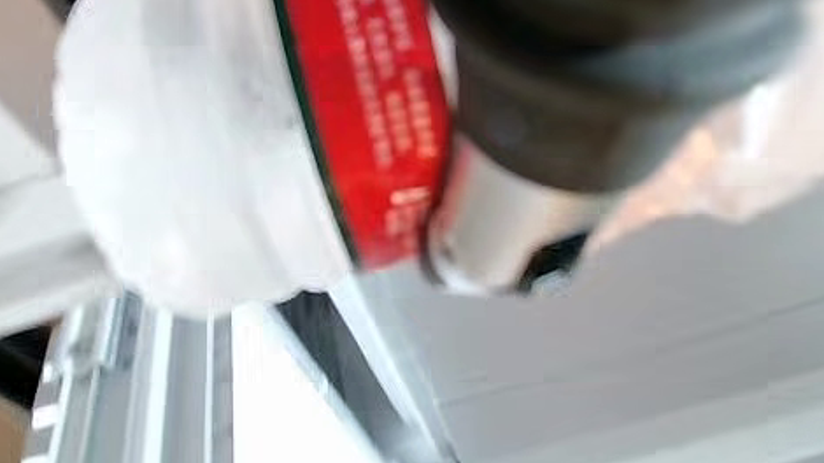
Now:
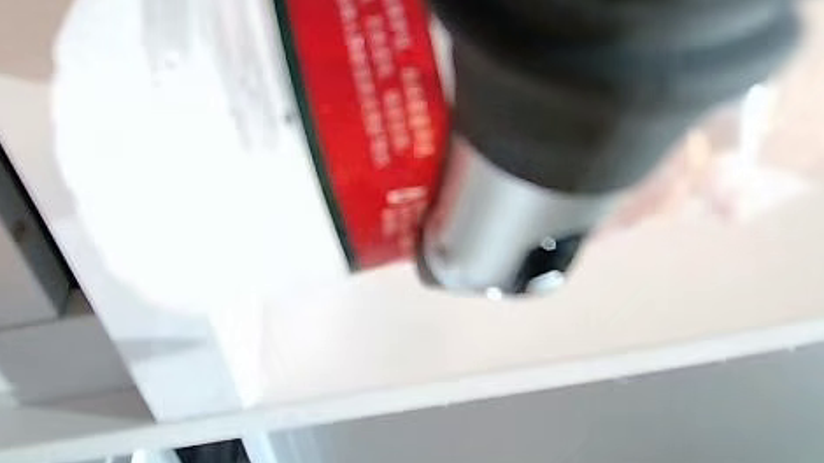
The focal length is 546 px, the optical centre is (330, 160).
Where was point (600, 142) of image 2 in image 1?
on the gripper
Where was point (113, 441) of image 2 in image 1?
hidden
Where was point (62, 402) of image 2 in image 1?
hidden
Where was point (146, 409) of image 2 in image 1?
hidden
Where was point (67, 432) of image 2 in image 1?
hidden
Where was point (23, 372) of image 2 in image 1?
hidden
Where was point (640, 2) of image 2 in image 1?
on the gripper
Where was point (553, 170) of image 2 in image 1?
on the gripper
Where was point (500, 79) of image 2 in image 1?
on the gripper
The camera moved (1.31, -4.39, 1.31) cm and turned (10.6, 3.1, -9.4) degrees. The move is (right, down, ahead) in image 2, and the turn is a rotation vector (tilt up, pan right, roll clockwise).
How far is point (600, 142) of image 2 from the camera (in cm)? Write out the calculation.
Same point in image 1: it moves with the camera, so can't triangulate
Depth by eye ≈ 6.5 cm
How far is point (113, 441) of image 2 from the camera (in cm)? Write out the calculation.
Same point in image 1: hidden, so can't triangulate
Depth by eye ≈ 25.0 cm
